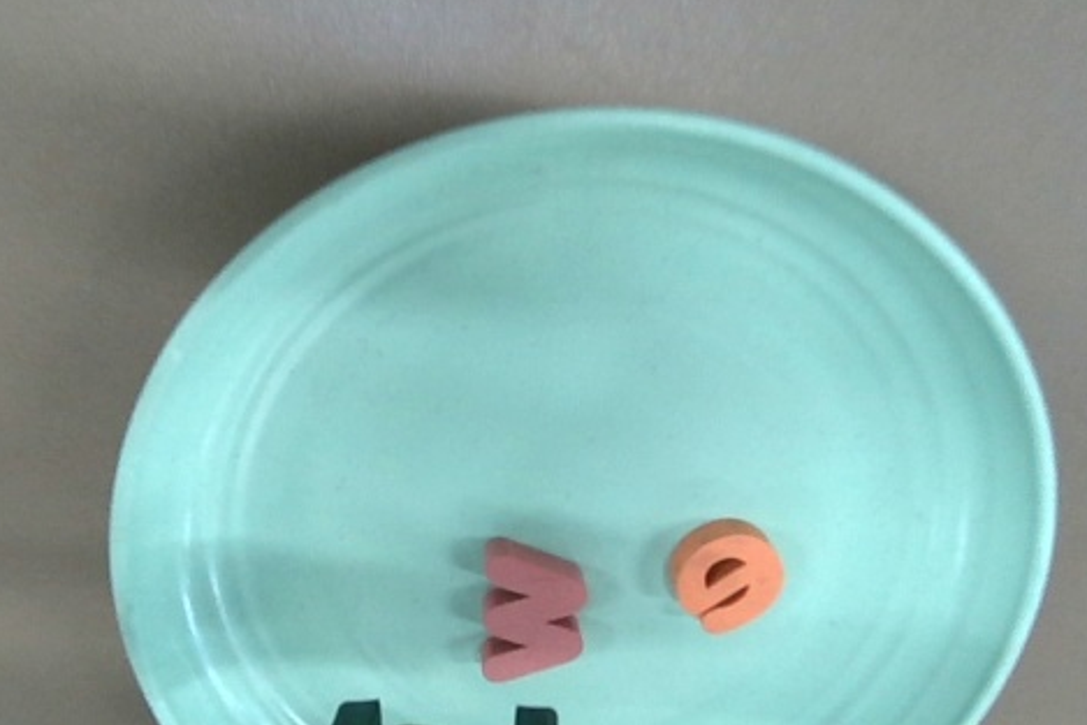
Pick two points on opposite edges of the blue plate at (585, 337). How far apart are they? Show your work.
True span ≈ 18.9 cm
Opposite edges: (132, 417), (1053, 529)
Span in the image = √((1053 − 132)² + (529 − 417)²) = 928 px
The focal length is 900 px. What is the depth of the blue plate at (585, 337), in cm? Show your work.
Distance from the camera = focal length × true span / span in the image = 900 × 18.9 / 928 = 18.3 cm
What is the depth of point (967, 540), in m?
0.203
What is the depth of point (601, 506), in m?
0.207
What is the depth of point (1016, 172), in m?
0.186
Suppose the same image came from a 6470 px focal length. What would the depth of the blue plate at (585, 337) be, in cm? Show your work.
Distance from the camera = focal length × true span / span in the image = 6470 × 18.9 / 928 = 131.8 cm
